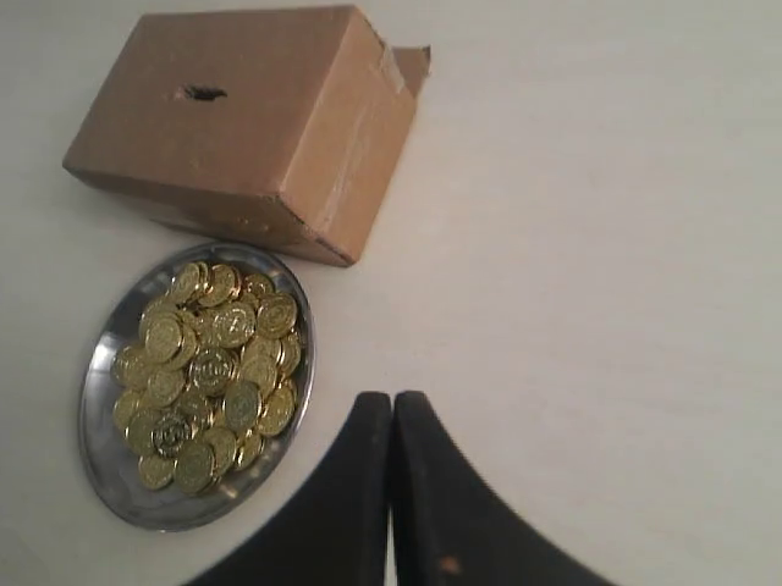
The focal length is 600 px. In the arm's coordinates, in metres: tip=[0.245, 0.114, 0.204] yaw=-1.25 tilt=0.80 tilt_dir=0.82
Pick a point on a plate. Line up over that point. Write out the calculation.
Plate: at (103, 469)
Spot straight below the gripper: (576, 461)
Offset right in the image ≈ -0.329 m
Offset up in the image ≈ -0.006 m
Image right, in the arm's axes = (cos(yaw), sin(yaw)) = (cos(-1.25), sin(-1.25)) = (0.315, -0.949)
Image up, in the arm's axes = (-sin(yaw), cos(yaw)) = (0.949, 0.315)
Move = offset right × image right + offset up × image up = -0.329 × (0.315, -0.949) + (-0.006) × (0.949, 0.315) = (-0.109, 0.310) m
Goal = tip + move = (0.245, 0.114) + (-0.109, 0.310) = (0.136, 0.424) m
Length of the move = √((-0.109)² + 0.310²) = 0.329 m
Already lined up (within 0.02 m)? 0.329 ≥ 0.02, so no
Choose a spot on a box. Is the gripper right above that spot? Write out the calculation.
Box: at (244, 121)
Spot straight below the gripper: (576, 461)
Offset right in the image ≈ -0.164 m
Offset up in the image ≈ 0.195 m
Image right, in the arm's axes = (cos(yaw), sin(yaw)) = (cos(-1.25), sin(-1.25)) = (0.315, -0.949)
Image up, in the arm's axes = (-sin(yaw), cos(yaw)) = (0.949, 0.315)
Move = offset right × image right + offset up × image up = -0.164 × (0.315, -0.949) + 0.195 × (0.949, 0.315) = (0.133, 0.217) m
Goal = tip + move = (0.245, 0.114) + (0.133, 0.217) = (0.378, 0.331) m
Length of the move = √(0.133² + 0.217²) = 0.255 m
Lined up (within 0.02 m)? 0.255 ≥ 0.02, so no
